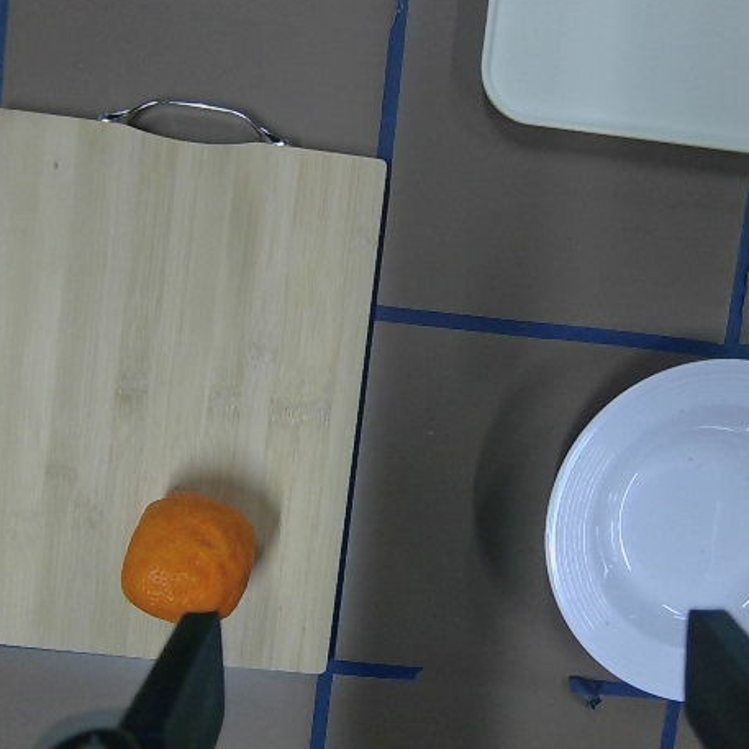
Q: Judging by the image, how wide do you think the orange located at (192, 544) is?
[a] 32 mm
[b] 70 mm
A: b
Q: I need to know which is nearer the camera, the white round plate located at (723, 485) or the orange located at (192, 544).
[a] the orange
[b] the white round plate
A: a
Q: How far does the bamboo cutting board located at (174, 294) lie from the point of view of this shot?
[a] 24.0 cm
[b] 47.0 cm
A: b
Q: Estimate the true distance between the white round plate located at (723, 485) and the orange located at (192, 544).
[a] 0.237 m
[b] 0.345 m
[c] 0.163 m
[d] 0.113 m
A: b
